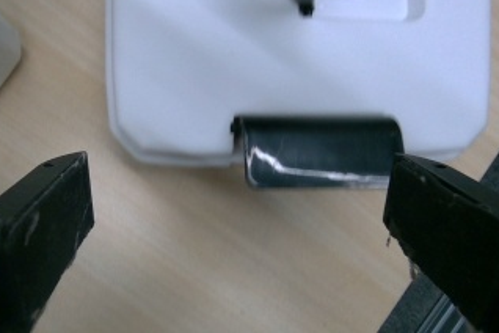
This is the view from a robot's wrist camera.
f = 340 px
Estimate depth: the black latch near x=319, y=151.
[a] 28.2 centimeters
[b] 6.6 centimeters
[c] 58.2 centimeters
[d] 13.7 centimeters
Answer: d
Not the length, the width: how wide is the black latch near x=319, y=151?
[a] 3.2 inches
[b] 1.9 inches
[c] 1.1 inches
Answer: c
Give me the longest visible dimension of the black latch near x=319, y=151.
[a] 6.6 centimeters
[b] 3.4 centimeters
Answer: a
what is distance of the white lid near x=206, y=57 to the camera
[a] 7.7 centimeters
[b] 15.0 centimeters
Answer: b
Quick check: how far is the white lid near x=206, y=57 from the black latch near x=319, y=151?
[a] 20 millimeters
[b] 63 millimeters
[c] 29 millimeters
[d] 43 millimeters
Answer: b
